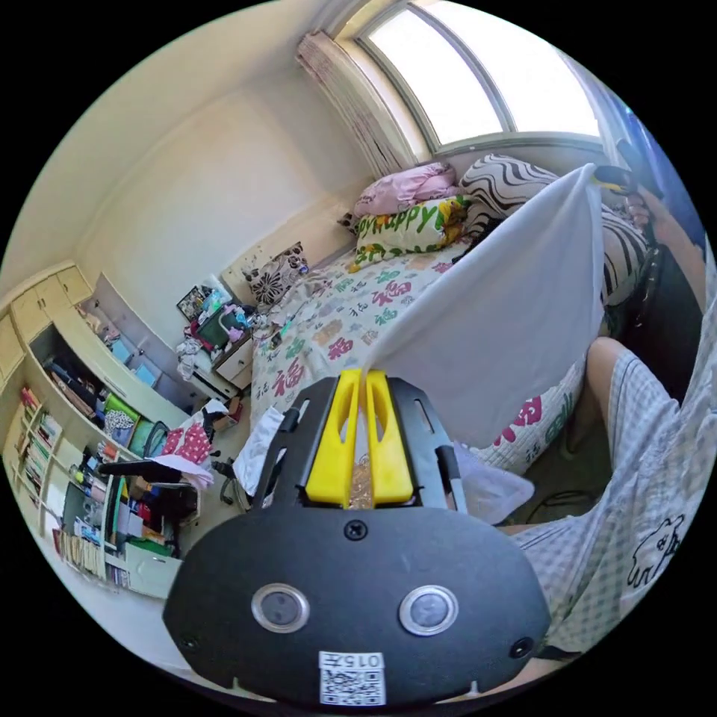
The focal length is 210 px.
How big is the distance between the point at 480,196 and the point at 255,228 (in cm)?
204.1

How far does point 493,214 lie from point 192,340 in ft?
8.83

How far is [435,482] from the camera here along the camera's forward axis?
0.204 feet

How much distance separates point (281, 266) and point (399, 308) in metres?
1.40

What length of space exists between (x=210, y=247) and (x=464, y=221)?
236.2cm

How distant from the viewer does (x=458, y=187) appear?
1.03 metres

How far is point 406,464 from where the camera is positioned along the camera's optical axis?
0.230ft

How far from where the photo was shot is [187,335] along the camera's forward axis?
1.74 meters

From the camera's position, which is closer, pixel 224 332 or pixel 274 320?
pixel 274 320

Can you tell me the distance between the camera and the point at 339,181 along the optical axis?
67.18 inches

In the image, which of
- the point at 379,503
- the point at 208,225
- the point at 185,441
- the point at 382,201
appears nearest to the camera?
the point at 379,503

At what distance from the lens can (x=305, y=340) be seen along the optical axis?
1.15 meters

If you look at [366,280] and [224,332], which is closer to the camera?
[366,280]

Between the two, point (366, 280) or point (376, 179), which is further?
point (376, 179)

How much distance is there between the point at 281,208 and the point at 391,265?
147.2cm

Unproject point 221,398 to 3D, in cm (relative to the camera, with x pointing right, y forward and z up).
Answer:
(-149.6, 191.8, -33.1)

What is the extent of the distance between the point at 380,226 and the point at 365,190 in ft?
1.50

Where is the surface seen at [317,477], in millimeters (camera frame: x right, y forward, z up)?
(-15, 65, -37)

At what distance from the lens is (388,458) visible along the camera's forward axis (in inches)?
2.81

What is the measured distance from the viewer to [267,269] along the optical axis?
1.71 metres

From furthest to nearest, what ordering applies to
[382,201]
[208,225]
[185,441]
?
1. [208,225]
2. [382,201]
3. [185,441]

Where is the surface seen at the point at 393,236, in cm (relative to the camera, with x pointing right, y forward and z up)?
(21.3, 129.3, 91.1)

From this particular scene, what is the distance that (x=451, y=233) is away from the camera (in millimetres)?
1091
